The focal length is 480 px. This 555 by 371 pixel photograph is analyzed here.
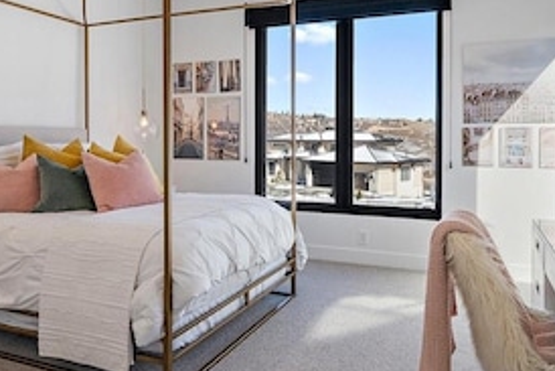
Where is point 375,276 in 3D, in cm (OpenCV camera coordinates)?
(85, 74, 408)

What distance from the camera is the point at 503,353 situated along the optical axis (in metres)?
1.36

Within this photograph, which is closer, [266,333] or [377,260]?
[266,333]

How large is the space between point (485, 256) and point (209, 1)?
432cm

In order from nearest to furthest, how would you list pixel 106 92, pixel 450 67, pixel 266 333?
pixel 266 333, pixel 450 67, pixel 106 92

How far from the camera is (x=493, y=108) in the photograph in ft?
12.7

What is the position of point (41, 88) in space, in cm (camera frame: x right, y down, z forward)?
(-193, -84, 408)

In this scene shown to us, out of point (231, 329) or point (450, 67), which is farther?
point (450, 67)

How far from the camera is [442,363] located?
149 centimetres

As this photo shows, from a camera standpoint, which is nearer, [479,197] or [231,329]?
[231,329]

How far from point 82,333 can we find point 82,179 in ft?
3.68

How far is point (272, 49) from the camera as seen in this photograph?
474cm

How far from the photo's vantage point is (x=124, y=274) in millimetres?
2317

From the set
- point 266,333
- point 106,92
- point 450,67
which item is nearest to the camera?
point 266,333

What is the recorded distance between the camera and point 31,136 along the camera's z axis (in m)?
3.67

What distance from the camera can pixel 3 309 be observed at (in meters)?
2.72

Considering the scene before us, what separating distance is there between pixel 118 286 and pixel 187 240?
1.20 feet

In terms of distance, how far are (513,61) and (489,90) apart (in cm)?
30

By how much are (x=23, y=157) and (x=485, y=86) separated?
3.57m

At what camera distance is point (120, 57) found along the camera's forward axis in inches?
191

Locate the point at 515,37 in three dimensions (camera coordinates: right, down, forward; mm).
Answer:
(1981, -1238, 3722)

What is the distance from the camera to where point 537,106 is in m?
3.72

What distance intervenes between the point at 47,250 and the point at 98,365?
62cm
